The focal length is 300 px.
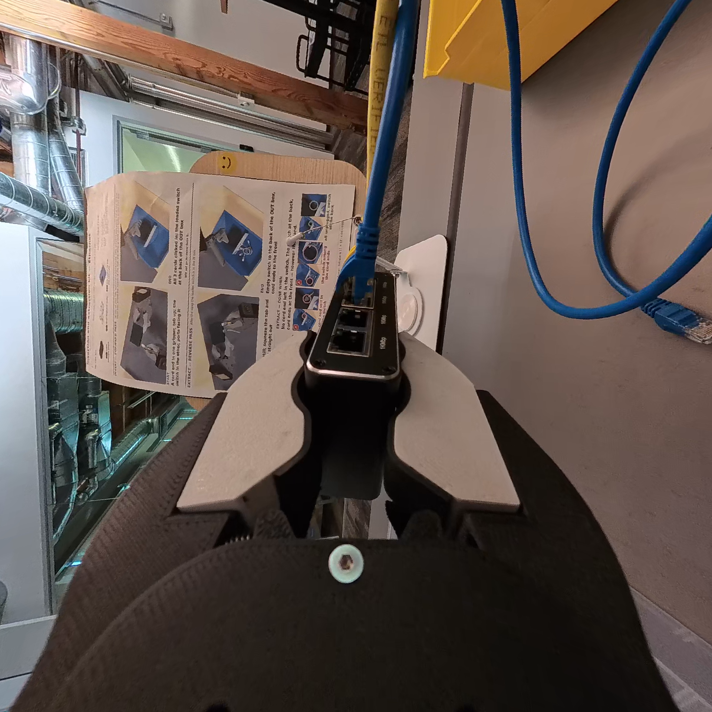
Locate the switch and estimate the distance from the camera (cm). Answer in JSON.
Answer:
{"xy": [356, 339], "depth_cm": 9.9}

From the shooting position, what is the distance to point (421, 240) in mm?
487

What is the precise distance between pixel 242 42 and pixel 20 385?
4.66 m

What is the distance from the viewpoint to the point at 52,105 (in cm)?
256.8

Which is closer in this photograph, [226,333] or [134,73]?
[226,333]

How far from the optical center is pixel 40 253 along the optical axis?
2.10 m

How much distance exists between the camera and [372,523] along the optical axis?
2.012 ft

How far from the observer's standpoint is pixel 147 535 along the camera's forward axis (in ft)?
0.19

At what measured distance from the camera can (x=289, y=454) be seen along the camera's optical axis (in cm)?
7.3

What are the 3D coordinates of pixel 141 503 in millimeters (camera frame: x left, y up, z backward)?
(45, -31, -63)

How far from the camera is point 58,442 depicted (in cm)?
282.3

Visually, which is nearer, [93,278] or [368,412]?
[368,412]

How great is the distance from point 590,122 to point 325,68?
5262 millimetres

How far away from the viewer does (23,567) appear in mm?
2227

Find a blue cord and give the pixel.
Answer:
(372, 231)

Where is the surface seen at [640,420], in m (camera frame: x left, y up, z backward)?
(-0.196, -0.044, -0.205)

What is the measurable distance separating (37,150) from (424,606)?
3908 millimetres

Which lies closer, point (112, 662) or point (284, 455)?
point (112, 662)

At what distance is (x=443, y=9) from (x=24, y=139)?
3.70m
